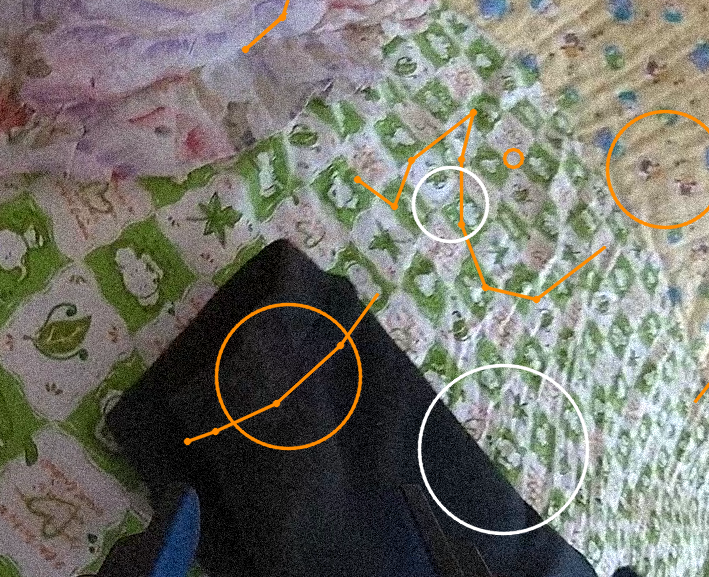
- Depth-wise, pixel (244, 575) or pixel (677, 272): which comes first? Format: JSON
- {"answer": "pixel (244, 575)"}
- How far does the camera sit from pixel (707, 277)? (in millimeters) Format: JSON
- {"answer_mm": 530}
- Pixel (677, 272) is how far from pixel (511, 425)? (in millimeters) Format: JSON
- {"answer_mm": 412}
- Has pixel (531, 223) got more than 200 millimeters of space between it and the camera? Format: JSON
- {"answer": true}
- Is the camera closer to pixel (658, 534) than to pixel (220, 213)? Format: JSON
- {"answer": false}
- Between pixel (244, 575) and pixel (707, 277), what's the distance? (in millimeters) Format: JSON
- {"answer_mm": 653}
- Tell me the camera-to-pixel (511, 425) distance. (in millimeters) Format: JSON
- {"answer_mm": 328}
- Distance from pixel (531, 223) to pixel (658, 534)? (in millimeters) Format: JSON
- {"answer_mm": 405}
